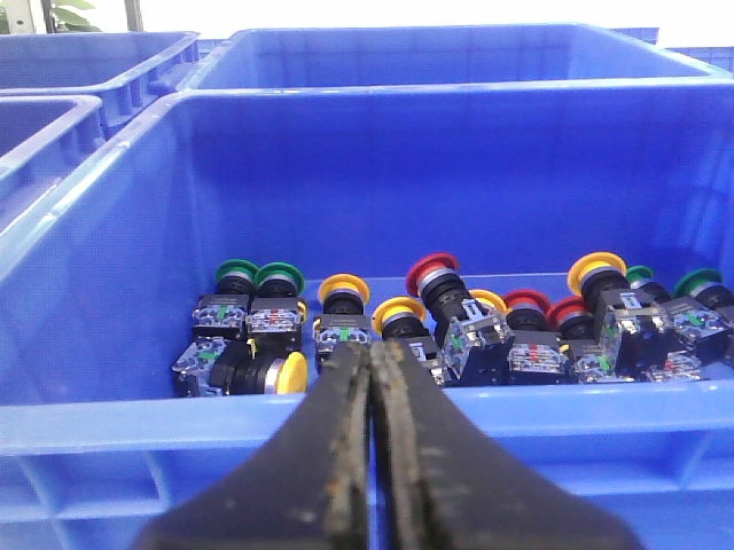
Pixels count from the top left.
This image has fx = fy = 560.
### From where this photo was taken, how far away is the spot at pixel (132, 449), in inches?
about 5.1 in

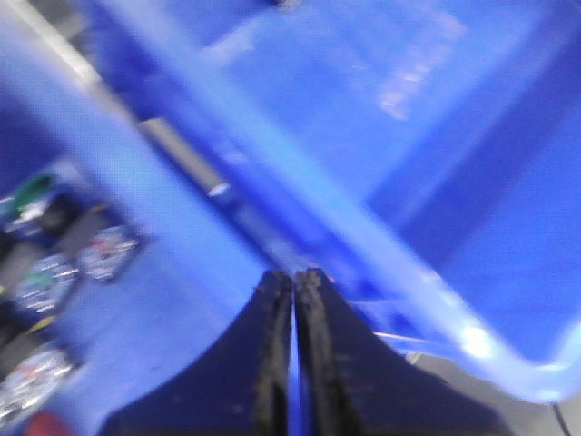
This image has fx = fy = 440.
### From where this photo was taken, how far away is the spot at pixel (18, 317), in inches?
about 10.3 in

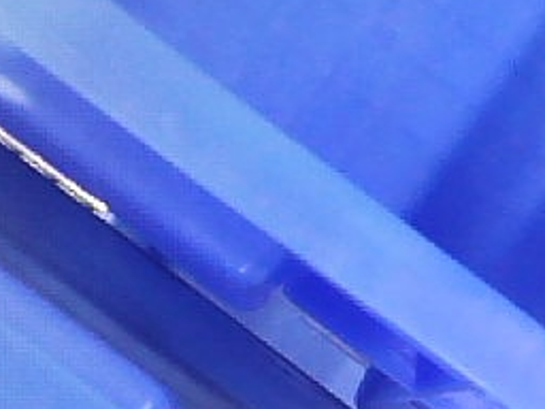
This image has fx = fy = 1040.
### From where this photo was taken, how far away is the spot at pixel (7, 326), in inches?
about 6.4 in

